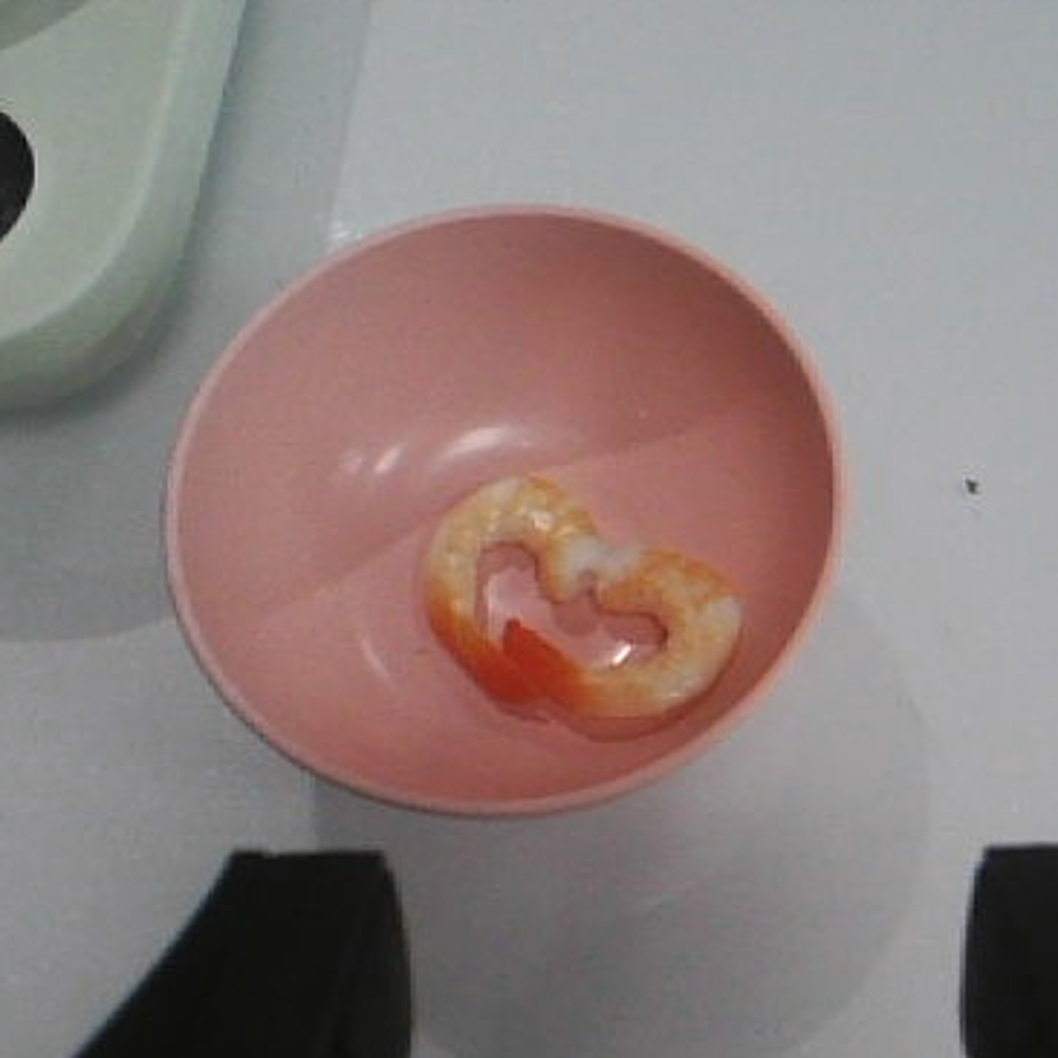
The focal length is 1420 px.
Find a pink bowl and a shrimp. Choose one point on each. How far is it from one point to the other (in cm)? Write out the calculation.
Pink bowl: pixel (478, 345), depth ≈ 32.6 cm
Shrimp: pixel (651, 582), depth ≈ 31.8 cm
Offset in the image plane ≈ 6.7 cm
Depth offset = 32.6 − 31.8 = 0.8 cm
Total distance = √(offset in the image plane² + depth offset²) = √(6.7² + 0.8²) = 6.7 cm
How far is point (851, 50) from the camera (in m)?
0.401
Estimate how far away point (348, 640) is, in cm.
31.6
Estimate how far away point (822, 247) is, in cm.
37.4
